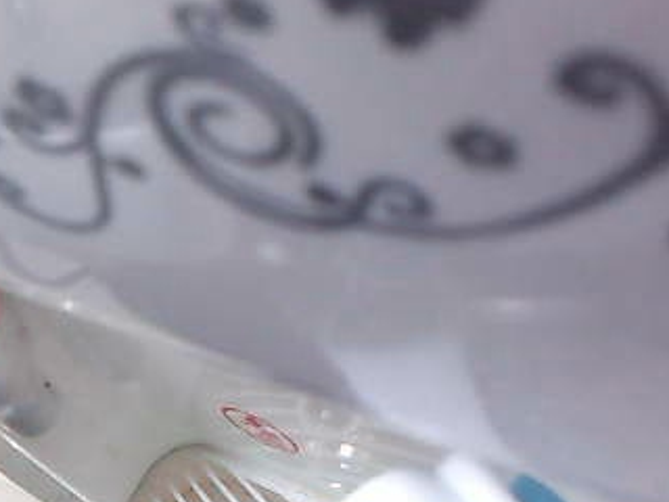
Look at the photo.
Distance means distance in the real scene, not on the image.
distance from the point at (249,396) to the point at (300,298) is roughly twenty centimetres
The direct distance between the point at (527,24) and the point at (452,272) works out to two centimetres.
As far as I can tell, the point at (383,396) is eight centimetres from the camera.
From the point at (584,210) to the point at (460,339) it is two centimetres.
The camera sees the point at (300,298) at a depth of seven centimetres.
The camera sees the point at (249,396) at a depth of twenty-seven centimetres.
